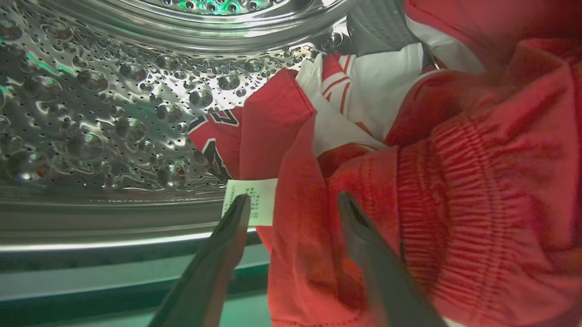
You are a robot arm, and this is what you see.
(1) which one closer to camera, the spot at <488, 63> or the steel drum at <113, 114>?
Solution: the spot at <488, 63>
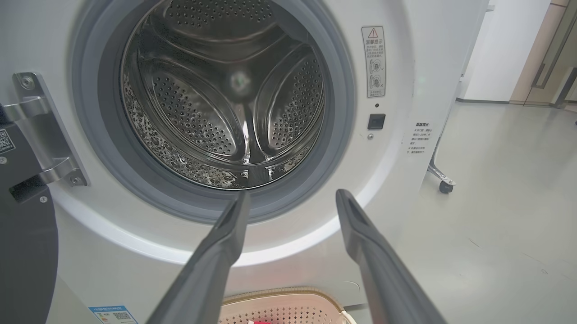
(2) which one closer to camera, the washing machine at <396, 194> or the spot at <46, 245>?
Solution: the spot at <46, 245>
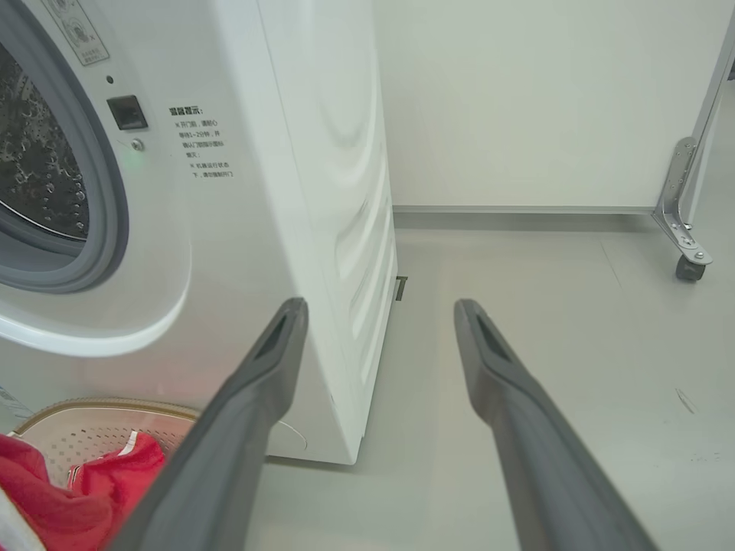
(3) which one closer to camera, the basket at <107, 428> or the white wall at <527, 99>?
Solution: the basket
